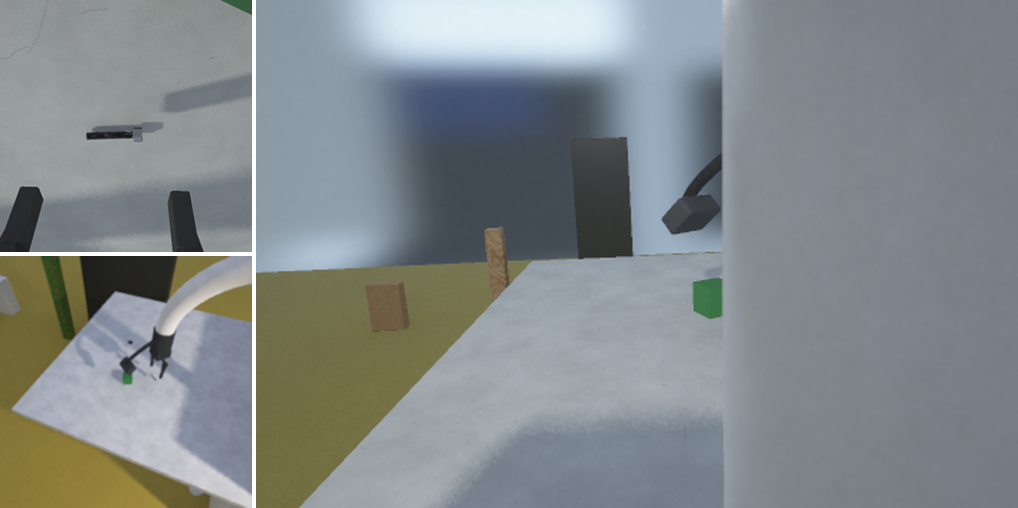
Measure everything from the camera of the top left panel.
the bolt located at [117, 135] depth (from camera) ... 5.9 inches.
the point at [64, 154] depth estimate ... 6.9 inches.
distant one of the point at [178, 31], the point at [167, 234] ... The point at [167, 234].
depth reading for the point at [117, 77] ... 5.1 inches.
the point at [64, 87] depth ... 5.3 inches.
